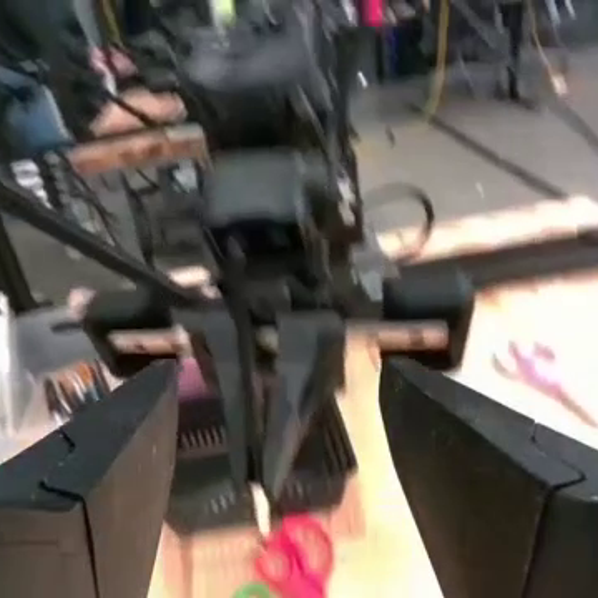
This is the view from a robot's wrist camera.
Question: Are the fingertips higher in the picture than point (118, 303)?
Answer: no

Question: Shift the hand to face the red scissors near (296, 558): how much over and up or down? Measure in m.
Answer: right: 0.029 meters, then down: 0.249 meters

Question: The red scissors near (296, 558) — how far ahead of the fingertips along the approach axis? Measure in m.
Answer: 0.191 meters

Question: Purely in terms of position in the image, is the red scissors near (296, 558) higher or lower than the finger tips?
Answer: lower

